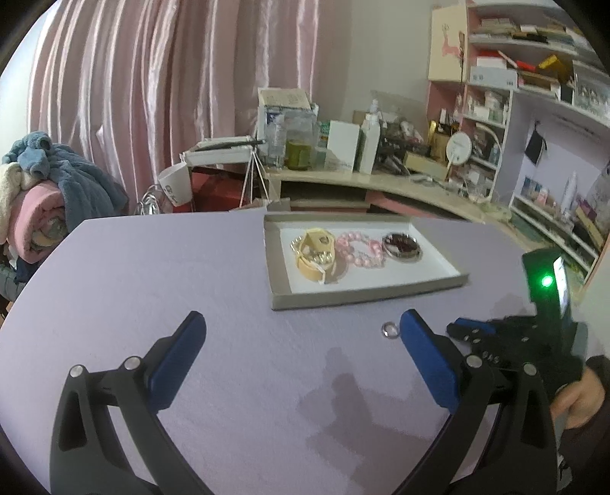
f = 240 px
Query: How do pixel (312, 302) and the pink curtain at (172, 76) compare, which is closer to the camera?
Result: Pixel (312, 302).
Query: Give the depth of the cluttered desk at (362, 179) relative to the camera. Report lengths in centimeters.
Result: 80.5 centimeters.
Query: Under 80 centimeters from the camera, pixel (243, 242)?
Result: Yes.
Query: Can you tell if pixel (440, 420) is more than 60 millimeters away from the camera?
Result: Yes.
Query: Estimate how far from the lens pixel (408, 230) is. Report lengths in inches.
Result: 17.8 inches.
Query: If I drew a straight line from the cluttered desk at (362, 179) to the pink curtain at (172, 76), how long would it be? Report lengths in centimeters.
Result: 90.9 centimeters.
